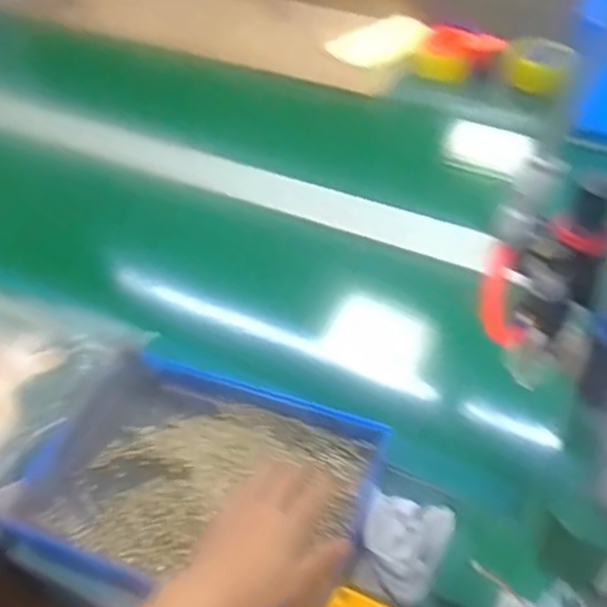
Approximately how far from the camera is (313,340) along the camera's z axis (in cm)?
163.0

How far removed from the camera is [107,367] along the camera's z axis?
0.76 m

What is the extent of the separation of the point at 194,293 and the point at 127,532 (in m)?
0.86

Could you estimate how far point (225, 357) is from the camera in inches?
34.05

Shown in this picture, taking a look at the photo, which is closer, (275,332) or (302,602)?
(302,602)

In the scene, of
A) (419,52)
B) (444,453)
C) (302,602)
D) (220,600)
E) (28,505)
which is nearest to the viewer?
(220,600)

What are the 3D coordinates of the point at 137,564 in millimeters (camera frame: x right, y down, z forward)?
(-154, 242, 602)

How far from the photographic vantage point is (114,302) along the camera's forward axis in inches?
55.60

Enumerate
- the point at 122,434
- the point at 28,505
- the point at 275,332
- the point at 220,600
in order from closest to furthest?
the point at 220,600 → the point at 28,505 → the point at 122,434 → the point at 275,332

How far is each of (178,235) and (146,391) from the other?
0.66 m

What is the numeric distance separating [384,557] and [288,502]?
106mm

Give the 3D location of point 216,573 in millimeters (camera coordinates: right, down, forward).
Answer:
(-68, 213, 511)

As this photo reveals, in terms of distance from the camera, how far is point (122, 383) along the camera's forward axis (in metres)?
0.76

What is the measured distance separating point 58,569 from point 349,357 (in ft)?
3.51

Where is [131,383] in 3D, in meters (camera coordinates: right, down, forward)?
(-0.197, 0.093, 0.765)

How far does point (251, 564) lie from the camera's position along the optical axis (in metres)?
0.52

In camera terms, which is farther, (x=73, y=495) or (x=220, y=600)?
(x=73, y=495)

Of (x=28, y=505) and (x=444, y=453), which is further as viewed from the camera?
(x=444, y=453)

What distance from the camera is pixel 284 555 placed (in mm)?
531

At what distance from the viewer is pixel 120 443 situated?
2.301 ft

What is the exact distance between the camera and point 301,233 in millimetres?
1422

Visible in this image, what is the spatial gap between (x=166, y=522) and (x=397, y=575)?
22.7cm

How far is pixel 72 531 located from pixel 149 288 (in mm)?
831
